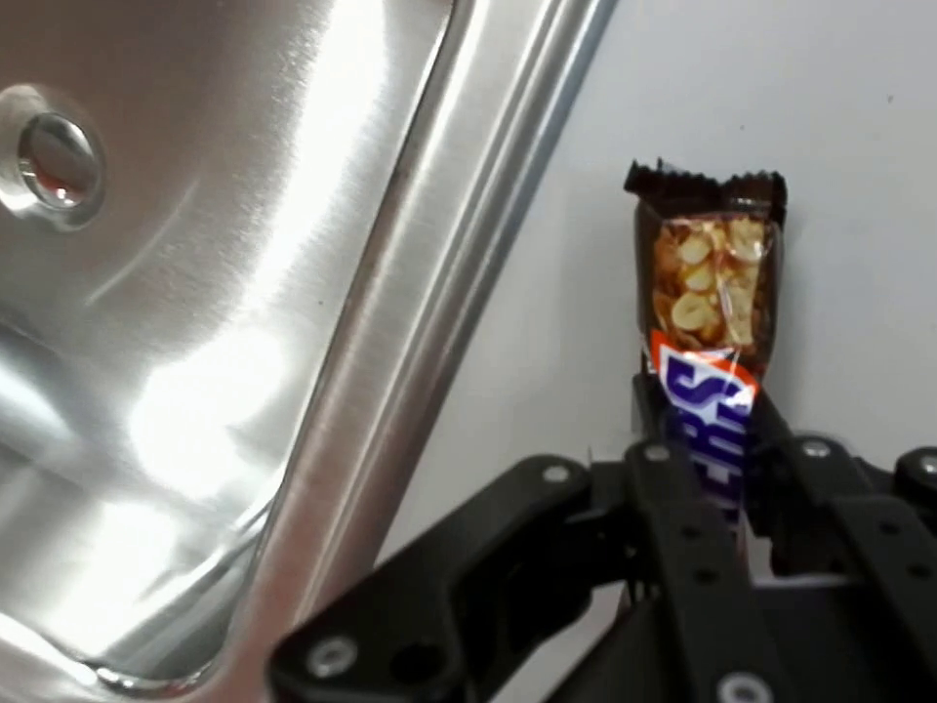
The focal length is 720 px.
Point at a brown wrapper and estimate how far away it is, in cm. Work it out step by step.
Position in the image: (710, 223)
Edge pixels: (693, 349), (707, 177)
Apparent size = sqrt((707 - 693)^2 + (349 - 177)^2) = 173 px
Physical size: about 3.7 cm
Distance from the camera = focal length * physical size / apparent size = 720 * 3.7 / 173 = 15.4 cm
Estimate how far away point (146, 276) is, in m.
0.338
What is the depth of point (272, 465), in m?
0.341
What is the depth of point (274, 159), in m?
0.310
